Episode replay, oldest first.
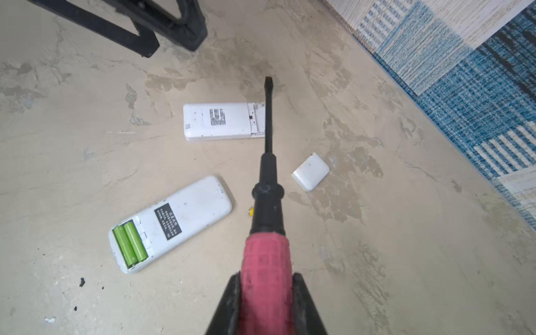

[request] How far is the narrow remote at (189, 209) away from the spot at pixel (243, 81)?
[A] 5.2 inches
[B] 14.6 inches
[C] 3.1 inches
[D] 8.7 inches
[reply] [D] 8.7 inches
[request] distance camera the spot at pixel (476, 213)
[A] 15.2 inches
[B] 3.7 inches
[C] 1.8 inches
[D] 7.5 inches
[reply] [A] 15.2 inches
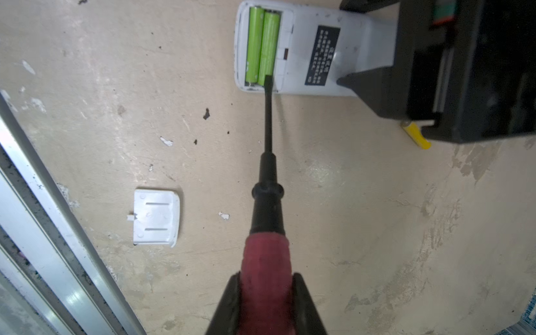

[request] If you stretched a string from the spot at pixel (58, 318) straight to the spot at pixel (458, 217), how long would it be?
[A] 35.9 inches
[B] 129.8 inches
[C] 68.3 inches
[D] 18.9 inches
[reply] [D] 18.9 inches
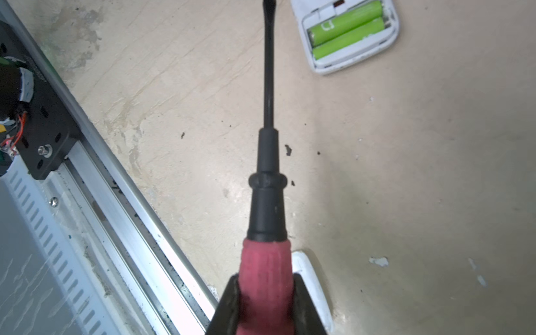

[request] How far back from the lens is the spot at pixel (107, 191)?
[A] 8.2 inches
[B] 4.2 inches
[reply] [A] 8.2 inches
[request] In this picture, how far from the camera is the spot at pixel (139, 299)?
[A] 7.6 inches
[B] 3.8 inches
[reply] [A] 7.6 inches
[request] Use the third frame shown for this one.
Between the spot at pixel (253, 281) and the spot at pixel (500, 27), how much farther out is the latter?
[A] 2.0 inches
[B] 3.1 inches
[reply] [A] 2.0 inches
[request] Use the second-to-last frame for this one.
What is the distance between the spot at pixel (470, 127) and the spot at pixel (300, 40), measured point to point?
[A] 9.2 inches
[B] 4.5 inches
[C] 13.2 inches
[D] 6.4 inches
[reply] [B] 4.5 inches
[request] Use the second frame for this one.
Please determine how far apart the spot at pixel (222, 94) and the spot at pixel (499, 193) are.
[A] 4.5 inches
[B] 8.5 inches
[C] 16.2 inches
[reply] [C] 16.2 inches
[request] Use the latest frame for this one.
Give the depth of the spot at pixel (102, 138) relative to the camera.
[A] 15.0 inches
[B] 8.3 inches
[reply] [B] 8.3 inches
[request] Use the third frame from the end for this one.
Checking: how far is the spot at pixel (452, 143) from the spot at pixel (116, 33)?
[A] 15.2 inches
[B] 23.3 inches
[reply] [B] 23.3 inches
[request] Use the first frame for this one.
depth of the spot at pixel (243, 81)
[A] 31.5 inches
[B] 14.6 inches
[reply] [B] 14.6 inches
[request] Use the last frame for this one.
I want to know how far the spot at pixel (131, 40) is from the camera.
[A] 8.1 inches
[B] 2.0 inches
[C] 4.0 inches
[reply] [A] 8.1 inches
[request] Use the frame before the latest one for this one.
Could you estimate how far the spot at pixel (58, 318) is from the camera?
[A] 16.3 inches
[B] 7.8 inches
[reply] [B] 7.8 inches
